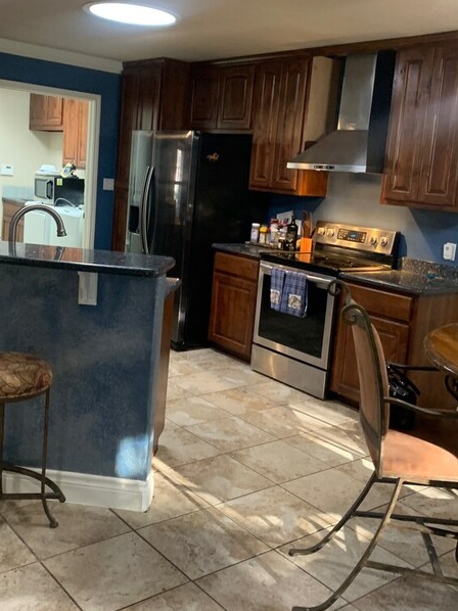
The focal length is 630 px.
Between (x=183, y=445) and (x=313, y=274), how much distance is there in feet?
4.74

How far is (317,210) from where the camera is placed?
4885 millimetres

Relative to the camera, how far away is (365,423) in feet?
7.19

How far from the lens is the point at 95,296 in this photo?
2463 mm

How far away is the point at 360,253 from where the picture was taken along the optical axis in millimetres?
4488

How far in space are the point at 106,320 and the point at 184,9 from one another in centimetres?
213

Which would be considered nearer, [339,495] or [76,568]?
[76,568]

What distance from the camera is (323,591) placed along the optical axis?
2201mm

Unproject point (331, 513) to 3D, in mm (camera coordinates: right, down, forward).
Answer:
(435, 878, 2725)

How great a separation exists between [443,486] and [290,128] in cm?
322

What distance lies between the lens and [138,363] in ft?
8.26

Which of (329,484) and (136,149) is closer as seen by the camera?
(329,484)

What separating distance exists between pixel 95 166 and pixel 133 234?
39.9 inches

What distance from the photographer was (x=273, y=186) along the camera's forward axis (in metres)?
4.79

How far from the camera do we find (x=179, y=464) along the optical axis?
3.06m

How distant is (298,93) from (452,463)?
326 centimetres

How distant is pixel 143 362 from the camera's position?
2.51m

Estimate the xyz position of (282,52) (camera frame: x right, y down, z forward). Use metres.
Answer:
(0.40, -1.89, 4.61)

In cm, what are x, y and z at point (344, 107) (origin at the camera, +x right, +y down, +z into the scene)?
(81, -140, 438)

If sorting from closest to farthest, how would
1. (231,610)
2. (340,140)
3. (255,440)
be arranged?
(231,610), (255,440), (340,140)

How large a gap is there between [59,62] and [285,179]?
94.5 inches

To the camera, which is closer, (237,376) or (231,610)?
(231,610)

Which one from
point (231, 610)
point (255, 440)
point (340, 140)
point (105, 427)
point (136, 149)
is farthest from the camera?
point (136, 149)
